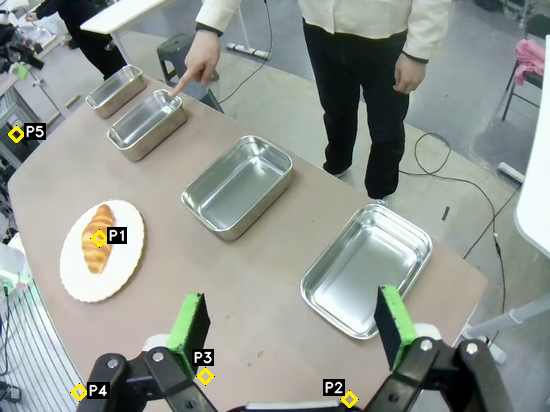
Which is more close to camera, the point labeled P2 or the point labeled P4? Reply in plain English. The point labeled P2, by the look of it.
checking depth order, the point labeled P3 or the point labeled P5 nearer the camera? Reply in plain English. The point labeled P3 is nearer the lens.
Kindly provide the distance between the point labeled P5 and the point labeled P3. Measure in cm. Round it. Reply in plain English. Roughly 219 centimeters.
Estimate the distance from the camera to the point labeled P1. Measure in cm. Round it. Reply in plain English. It's 53 centimeters away.
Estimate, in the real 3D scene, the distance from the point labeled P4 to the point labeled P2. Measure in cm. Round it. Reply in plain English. 63 centimeters or so.
